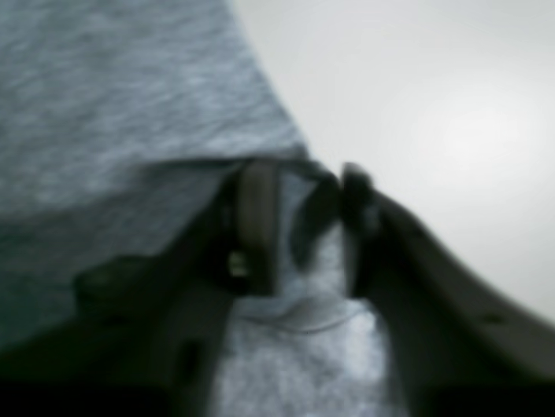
Q: Range to the spot at pixel (223,87)?
A: 10 centimeters
Q: Determine the distance from the spot at pixel (467,158) to the spot at pixel (3,176).
A: 16 centimeters
Q: How far is the spot at pixel (3,176) from me, looking through this camera?
A: 10 centimeters
Q: What's the distance to the spot at pixel (467,158) from the camera position?
A: 11 centimeters
